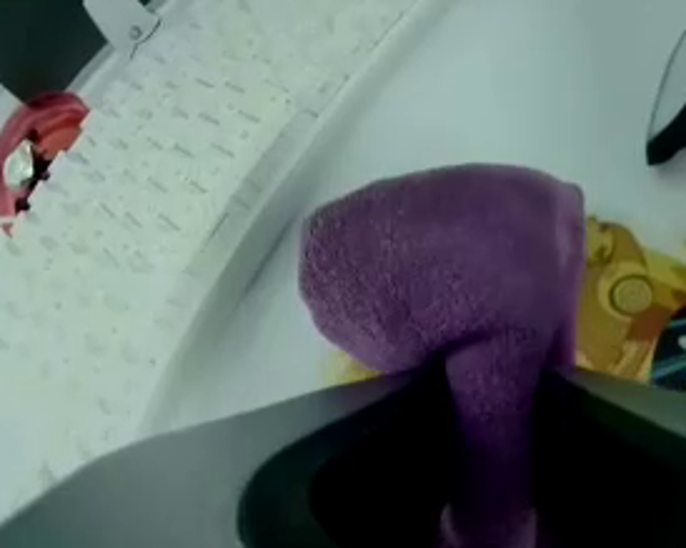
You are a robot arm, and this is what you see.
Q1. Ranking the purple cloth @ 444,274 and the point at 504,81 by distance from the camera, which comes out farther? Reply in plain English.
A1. Between the purple cloth @ 444,274 and the point at 504,81, the more distant from the lens is the point at 504,81.

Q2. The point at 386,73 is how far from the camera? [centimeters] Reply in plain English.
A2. The point at 386,73 appears at a camera distance of 17.0 cm.

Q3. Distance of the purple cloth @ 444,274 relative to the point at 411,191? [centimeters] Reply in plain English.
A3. The purple cloth @ 444,274 lies at a distance from the point at 411,191 of about 2.5 cm.

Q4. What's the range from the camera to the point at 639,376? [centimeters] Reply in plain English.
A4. From where the picture was taken, the point at 639,376 is about 10.2 cm away.

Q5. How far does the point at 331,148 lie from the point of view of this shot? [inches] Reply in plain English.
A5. The camera sees the point at 331,148 at a depth of 6.7 in.

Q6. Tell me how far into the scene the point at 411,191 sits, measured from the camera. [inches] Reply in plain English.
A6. Looking through the camera, the point at 411,191 is about 3.9 in away.

